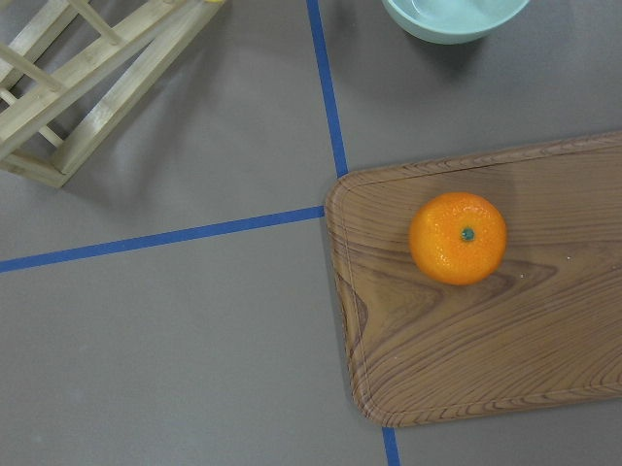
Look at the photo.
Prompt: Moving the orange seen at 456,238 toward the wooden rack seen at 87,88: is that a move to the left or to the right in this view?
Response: left

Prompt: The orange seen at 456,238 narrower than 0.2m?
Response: yes

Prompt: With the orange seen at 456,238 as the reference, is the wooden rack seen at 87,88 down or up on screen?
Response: up

